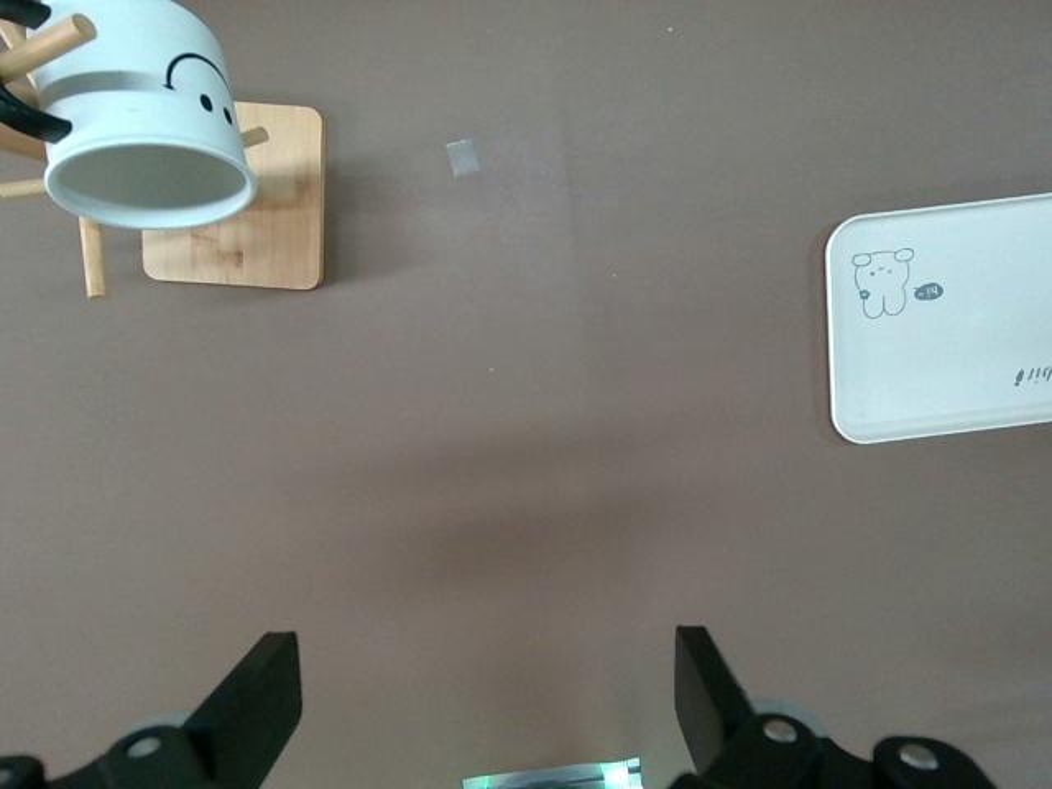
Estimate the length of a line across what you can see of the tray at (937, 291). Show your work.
Real size ≈ 21.9 cm
Edge pixels: (937, 207), (947, 432)
Apparent size = √((947 - 937)² + (432 - 207)²) = 225 px
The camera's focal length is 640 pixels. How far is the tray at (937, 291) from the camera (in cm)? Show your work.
Depth = focal length × real size / apparent size = 640 × 21.9 / 225 = 62.3 cm
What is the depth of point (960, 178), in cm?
59.1
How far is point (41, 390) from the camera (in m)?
0.604
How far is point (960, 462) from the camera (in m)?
0.637
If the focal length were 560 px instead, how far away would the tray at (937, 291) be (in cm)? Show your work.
Depth = focal length × real size / apparent size = 560 × 21.9 / 225 = 54.5 cm
